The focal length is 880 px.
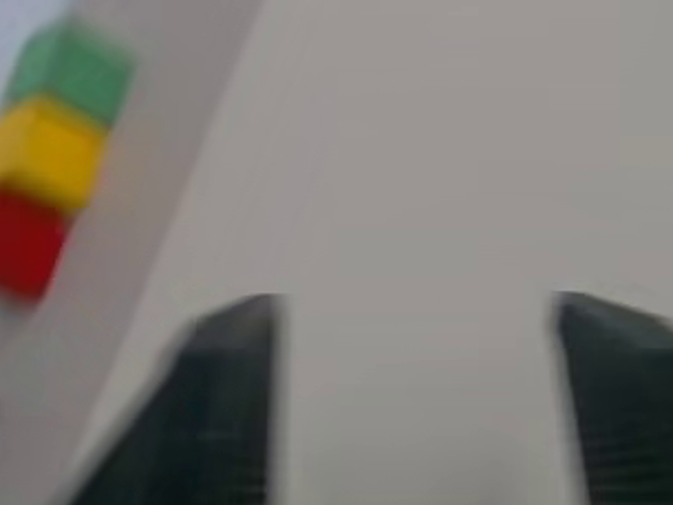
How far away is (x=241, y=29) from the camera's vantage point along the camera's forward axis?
356 mm

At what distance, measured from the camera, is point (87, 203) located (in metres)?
0.389

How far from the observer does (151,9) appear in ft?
1.379

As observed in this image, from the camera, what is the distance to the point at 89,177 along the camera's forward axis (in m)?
0.395

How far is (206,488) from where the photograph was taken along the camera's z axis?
0.220 ft

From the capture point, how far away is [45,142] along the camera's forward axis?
382mm

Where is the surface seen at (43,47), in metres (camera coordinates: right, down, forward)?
(-0.132, -0.093, 0.390)

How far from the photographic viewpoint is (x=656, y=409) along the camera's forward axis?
0.074 meters

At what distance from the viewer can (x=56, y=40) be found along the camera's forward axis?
387 millimetres

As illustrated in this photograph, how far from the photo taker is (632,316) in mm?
95
